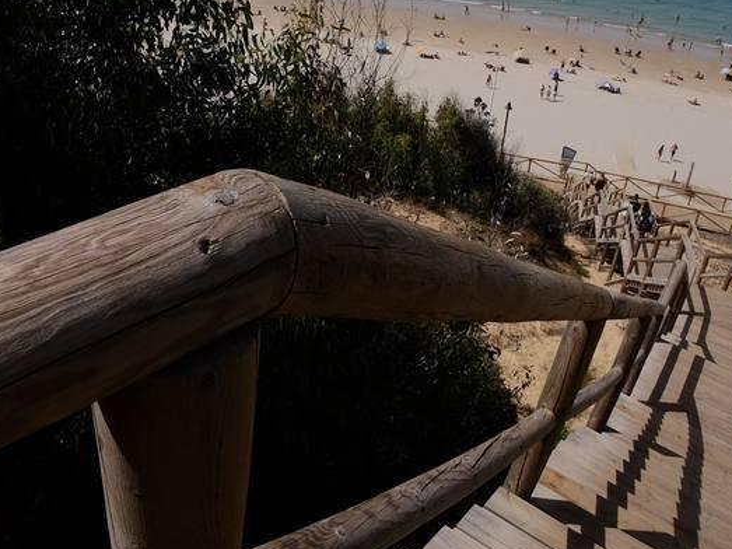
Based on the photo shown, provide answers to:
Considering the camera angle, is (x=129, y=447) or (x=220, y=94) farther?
(x=220, y=94)

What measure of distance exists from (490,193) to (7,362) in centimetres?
1759

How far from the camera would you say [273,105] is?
7370 millimetres

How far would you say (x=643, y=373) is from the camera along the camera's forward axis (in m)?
7.05

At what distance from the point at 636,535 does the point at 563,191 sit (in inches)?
753

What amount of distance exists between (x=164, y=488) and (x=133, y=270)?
330 millimetres

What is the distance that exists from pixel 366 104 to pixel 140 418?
54.0 feet

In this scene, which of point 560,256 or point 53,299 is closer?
point 53,299

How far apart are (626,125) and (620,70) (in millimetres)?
10482

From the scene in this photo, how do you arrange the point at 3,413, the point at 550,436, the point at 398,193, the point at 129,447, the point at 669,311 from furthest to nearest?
the point at 398,193 > the point at 669,311 > the point at 550,436 > the point at 129,447 > the point at 3,413

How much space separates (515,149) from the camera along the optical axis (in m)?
28.0

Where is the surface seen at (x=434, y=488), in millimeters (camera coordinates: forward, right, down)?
(2081, 128, 460)

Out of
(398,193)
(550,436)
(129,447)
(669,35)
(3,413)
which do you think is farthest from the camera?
(669,35)

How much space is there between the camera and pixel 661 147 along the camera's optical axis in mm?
31157

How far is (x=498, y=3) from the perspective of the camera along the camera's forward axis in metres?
57.8

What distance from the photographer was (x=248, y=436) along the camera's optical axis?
1096 millimetres

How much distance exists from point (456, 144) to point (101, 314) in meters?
18.2

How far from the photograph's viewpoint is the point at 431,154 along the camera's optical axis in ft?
58.4

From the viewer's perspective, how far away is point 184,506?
3.49 ft

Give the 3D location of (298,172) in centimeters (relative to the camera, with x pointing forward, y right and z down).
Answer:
(753, -59, -87)

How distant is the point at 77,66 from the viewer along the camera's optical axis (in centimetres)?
589

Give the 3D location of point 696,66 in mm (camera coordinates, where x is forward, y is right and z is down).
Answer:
(47351, 15602, -10466)
